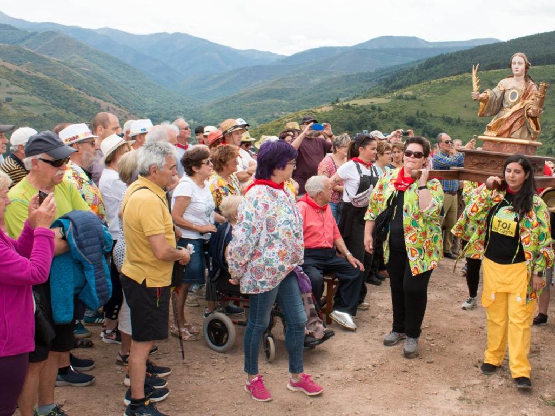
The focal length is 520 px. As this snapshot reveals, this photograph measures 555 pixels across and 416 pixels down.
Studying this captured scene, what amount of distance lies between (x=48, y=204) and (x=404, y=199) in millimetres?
3050

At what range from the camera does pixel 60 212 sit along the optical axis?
11.8 feet

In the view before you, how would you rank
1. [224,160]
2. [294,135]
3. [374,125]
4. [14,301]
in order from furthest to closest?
1. [374,125]
2. [294,135]
3. [224,160]
4. [14,301]

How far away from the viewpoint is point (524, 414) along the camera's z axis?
158 inches

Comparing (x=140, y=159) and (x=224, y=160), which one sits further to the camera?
(x=224, y=160)

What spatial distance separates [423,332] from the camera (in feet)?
18.3

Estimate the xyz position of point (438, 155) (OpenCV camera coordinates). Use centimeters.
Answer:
(259, -84, 832)

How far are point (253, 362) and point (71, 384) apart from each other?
1.48 meters

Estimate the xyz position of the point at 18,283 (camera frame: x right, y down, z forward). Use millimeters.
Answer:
(-1363, 397, 2758)

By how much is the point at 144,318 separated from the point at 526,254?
10.3ft

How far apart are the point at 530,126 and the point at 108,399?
16.0 ft

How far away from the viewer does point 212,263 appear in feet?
16.5

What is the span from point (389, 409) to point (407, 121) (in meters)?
48.5

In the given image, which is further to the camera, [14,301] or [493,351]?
[493,351]

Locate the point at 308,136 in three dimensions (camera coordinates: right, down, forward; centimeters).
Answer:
(47, -107, 778)

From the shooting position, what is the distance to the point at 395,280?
505 cm

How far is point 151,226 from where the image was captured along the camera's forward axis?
11.2 ft

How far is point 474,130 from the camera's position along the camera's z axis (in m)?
48.4

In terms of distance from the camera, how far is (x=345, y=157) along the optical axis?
7105mm

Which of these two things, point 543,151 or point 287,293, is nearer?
point 287,293

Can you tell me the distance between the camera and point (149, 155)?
3.55m

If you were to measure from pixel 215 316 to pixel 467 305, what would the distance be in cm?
326

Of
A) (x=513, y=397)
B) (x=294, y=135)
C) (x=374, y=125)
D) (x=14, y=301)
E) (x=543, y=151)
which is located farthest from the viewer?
(x=374, y=125)
